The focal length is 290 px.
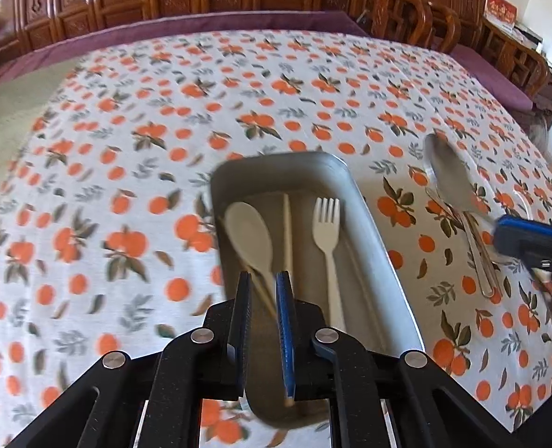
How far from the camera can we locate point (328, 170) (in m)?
0.265

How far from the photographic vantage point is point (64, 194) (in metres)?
0.270

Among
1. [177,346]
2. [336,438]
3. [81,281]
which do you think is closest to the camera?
[336,438]

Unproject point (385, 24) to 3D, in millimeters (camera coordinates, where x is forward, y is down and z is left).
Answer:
(808, -718, -411)

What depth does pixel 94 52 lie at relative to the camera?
0.487m

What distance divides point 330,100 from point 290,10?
0.944 metres

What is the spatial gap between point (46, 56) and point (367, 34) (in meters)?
1.314

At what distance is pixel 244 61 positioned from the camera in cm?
45.2

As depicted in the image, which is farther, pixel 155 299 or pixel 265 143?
pixel 265 143

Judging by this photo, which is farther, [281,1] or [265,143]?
[281,1]

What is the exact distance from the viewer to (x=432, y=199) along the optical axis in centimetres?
30.7

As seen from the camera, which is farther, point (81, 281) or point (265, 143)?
point (265, 143)

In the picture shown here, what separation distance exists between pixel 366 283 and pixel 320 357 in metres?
0.177

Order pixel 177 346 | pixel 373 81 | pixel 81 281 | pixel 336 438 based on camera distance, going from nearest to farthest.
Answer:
pixel 336 438 → pixel 177 346 → pixel 81 281 → pixel 373 81

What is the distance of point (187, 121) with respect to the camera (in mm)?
348

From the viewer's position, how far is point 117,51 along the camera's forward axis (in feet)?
1.583

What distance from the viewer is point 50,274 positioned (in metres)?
0.217

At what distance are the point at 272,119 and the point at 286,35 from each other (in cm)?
34.2

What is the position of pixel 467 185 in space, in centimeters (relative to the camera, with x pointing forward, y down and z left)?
(14.8, -2.2, -11.8)

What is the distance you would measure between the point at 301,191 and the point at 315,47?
0.403m

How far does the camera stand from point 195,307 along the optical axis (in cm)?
22.3

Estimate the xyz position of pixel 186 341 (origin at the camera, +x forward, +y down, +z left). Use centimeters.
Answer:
(7.7, 3.5, 2.6)

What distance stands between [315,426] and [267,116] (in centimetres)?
35.2
